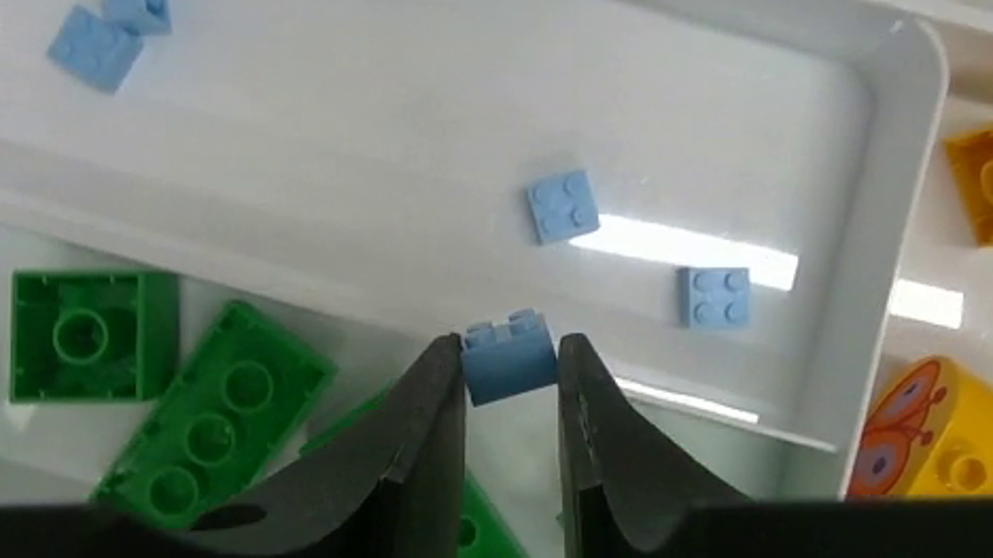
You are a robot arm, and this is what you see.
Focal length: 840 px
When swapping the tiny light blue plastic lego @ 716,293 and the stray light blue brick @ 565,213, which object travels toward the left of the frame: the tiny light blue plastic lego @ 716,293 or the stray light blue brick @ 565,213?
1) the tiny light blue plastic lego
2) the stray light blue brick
1)

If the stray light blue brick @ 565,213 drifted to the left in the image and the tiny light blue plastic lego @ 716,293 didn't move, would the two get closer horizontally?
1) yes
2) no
2)

